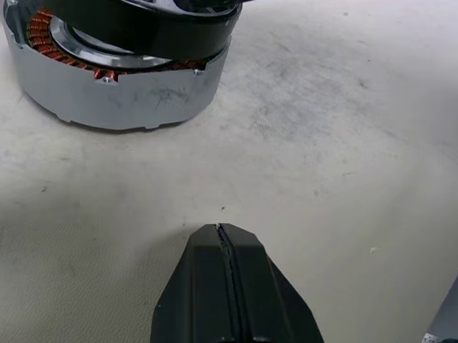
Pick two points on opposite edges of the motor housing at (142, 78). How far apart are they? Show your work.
Real span ≈ 7.7 cm
Endpoints: (12, 52), (215, 93)
Span in the image = √((215 − 12)² + (93 − 52)²) = 207 px
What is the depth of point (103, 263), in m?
0.099
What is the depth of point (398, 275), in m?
0.114
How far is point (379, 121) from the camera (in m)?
0.165
